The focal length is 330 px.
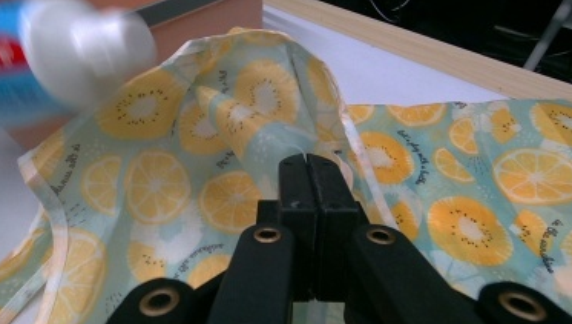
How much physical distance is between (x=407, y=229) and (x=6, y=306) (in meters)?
0.235

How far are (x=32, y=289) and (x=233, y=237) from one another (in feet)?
0.392

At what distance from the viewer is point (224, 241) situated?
7.95 inches

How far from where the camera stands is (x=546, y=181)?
225 millimetres

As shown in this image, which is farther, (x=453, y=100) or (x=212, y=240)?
(x=453, y=100)

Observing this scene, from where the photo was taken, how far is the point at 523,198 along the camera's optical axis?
8.63 inches

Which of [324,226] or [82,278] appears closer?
[324,226]

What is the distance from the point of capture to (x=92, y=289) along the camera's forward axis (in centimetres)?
18.3

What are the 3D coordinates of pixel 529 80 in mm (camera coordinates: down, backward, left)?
(-84, -351, -250)

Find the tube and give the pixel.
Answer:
[88,45]

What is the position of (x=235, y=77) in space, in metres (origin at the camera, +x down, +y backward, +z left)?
(-0.048, -0.186, 0.029)

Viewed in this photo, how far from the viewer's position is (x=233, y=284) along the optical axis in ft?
0.185

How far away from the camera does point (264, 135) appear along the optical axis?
147 mm

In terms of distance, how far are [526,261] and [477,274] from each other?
0.029m

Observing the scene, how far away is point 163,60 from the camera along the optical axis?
0.896 ft

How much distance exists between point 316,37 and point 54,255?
325 millimetres

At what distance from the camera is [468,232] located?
0.673 ft

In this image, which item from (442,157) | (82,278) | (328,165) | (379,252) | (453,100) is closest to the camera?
(379,252)
